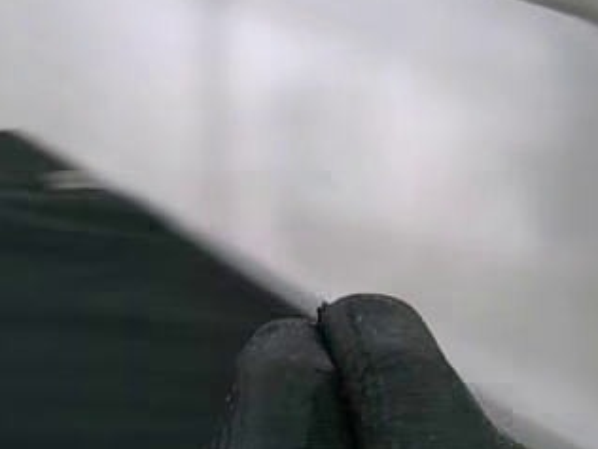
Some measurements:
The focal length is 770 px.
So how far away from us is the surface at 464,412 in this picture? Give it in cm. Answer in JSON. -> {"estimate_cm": 6.9}
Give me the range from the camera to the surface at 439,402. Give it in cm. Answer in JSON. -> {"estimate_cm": 6.9}
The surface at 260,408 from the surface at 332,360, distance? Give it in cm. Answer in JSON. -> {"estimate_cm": 1.2}
